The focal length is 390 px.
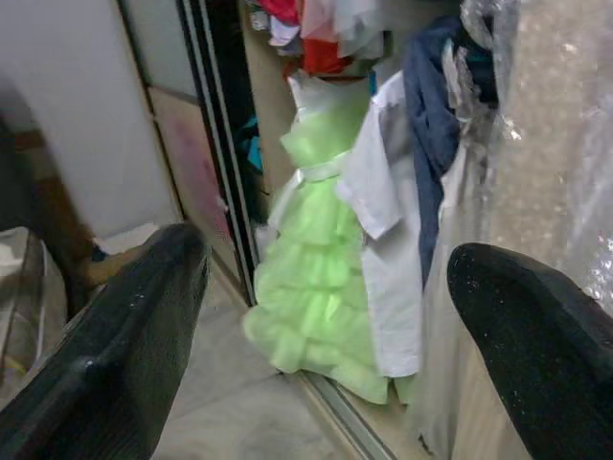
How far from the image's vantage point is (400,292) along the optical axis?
0.620 meters

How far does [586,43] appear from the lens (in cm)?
20.8

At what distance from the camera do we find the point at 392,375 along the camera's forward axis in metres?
0.636

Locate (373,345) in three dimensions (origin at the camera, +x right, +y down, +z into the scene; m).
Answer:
(0.106, 0.193, 0.650)

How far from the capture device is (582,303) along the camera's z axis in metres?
0.068

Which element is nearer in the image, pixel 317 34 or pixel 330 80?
pixel 317 34

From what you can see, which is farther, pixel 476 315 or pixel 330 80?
pixel 330 80

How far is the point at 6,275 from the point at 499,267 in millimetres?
961

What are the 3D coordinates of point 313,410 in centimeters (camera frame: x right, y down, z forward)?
(0.9, 42.3, 90.8)

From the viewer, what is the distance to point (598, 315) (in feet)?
0.212

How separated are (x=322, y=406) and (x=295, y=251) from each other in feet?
1.208

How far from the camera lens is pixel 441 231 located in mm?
560

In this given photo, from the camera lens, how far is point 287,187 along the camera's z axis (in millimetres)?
822

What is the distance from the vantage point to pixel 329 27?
0.532 m

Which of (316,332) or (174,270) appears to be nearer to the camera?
(174,270)

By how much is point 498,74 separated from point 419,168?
30.5cm

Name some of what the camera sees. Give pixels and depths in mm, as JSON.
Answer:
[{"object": "white shirt", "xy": [388, 231], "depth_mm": 613}, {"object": "green dress", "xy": [316, 288], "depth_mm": 792}]

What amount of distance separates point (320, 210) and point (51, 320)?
0.666 m
